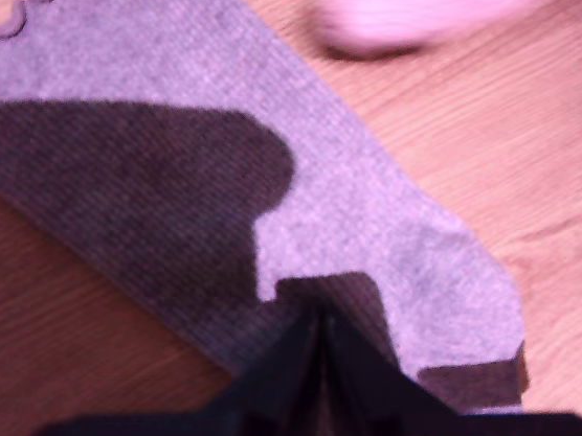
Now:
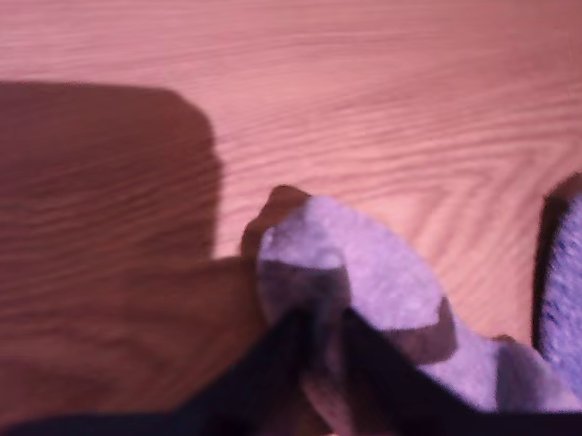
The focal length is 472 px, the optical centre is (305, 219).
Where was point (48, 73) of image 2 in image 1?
out of view
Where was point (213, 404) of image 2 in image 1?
on the gripper
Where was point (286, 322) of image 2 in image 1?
on the gripper
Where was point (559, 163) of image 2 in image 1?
out of view
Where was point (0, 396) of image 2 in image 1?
out of view
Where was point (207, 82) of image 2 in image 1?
out of view
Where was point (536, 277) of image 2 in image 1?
out of view
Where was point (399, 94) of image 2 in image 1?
out of view
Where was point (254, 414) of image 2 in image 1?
on the gripper
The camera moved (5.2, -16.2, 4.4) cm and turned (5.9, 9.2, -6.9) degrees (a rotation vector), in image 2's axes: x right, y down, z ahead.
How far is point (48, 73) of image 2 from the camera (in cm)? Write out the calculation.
In image 1: out of view, so can't triangulate
Depth ≈ 14.5 cm
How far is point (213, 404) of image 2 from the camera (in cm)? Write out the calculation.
In image 1: it moves with the camera, so can't triangulate
Depth ≈ 8.3 cm
